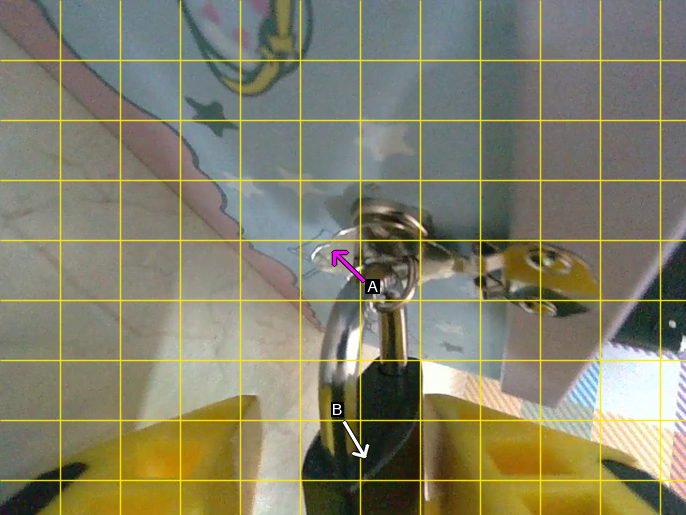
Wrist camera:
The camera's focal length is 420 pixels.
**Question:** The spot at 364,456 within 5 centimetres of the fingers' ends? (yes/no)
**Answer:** yes

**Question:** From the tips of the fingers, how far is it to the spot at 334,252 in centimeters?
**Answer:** The spot at 334,252 is 4.0 centimetres away.

